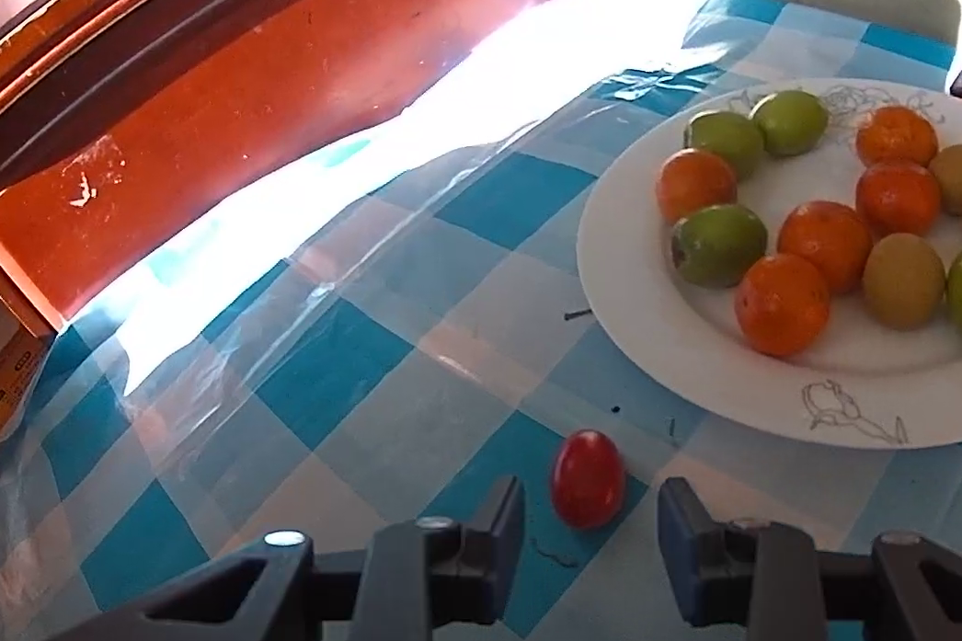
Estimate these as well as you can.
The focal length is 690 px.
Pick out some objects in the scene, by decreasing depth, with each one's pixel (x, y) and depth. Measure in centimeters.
green fruit: [790, 123]; 26.8 cm
green fruit: [729, 135]; 25.8 cm
orange tangerine: [690, 181]; 24.2 cm
green fruit: [714, 246]; 22.0 cm
orange tangerine: [832, 236]; 20.8 cm
orange tangerine: [783, 301]; 19.6 cm
brown kiwi: [903, 284]; 19.3 cm
red cherry tomato: [588, 475]; 18.5 cm

